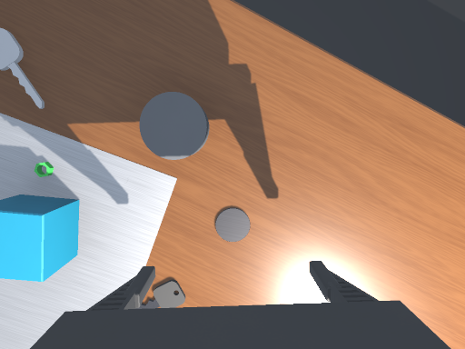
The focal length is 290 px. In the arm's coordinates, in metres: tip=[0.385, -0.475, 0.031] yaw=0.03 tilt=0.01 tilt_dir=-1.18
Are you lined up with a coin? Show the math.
Coin: at (232, 224)
Spot straight below the gripper: (231, 243)
Offset right in the picture ≈ 0.001 m
Offset up in the picture ≈ 0.015 m
Picture right, in the arm's axes = (cos(yaw), sin(yaw)) = (cos(0.03), sin(0.03)) = (1.000, 0.030)
Picture up, in the arm's axes = (-sin(yaw), cos(yaw)) = (-0.030, 1.000)
Move = offset right · picture right + offset up · picture up = 0.001 · (1.000, 0.030) + 0.015 · (-0.030, 1.000) = (0.001, 0.015) m
New position = tip + move = (0.385, -0.475) + (0.001, 0.015) = (0.386, -0.460) m
Length of the move = √(0.001² + 0.015²) = 0.015 m
Lined up (within 0.02 m)? 0.015 < 0.02, so yes
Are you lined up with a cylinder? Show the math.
Cylinder: at (173, 125)
Spot straight below the gripper: (231, 243)
Offset right in the picture ≈ -0.033 m
Offset up in the picture ≈ 0.086 m
Picture right, in the arm's axes = (cos(yaw), sin(yaw)) = (cos(0.03), sin(0.03)) = (1.000, 0.030)
Picture up, in the arm's axes = (-sin(yaw), cos(yaw)) = (-0.030, 1.000)
Move = offset right · picture right + offset up · picture up = -0.033 · (1.000, 0.030) + 0.086 · (-0.030, 1.000) = (-0.036, 0.085) m
New position = tip + move = (0.385, -0.475) + (-0.036, 0.085) = (0.349, -0.390) m
Length of the move = √((-0.036)² + 0.085²) = 0.092 m
Lined up (within 0.02 m)? 0.092 ≥ 0.02, so no
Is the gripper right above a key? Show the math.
Key: at (166, 296)
Spot straight below the gripper: (231, 243)
Offset right in the picture ≈ -0.049 m
Offset up in the picture ≈ -0.039 m
Picture right, in the arm's axes = (cos(yaw), sin(yaw)) = (cos(0.03), sin(0.03)) = (1.000, 0.030)
Picture up, in the arm's axes = (-sin(yaw), cos(yaw)) = (-0.030, 1.000)
Move = offset right · picture right + offset up · picture up = -0.049 · (1.000, 0.030) + (-0.039) · (-0.030, 1.000) = (-0.048, -0.040) m
New position = tip + move = (0.385, -0.475) + (-0.048, -0.040) = (0.337, -0.515) m
Length of the move = √((-0.048)² + (-0.040)²) = 0.062 m
Lined up (within 0.02 m)? 0.062 ≥ 0.02, so no
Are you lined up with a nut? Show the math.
Nut: at (41, 172)
Spot straight below the gripper: (231, 243)
Offset right in the picture ≈ -0.132 m
Offset up in the picture ≈ 0.057 m
Picture right, in the arm's axes = (cos(yaw), sin(yaw)) = (cos(0.03), sin(0.03)) = (1.000, 0.030)
Picture up, in the arm's axes = (-sin(yaw), cos(yaw)) = (-0.030, 1.000)
Move = offset right · picture right + offset up · picture up = -0.132 · (1.000, 0.030) + 0.057 · (-0.030, 1.000) = (-0.134, 0.053) m
New position = tip + move = (0.385, -0.475) + (-0.134, 0.053) = (0.251, -0.422) m
Length of the move = √((-0.134)² + 0.053²) = 0.144 m
Lined up (within 0.02 m)? 0.144 ≥ 0.02, so no
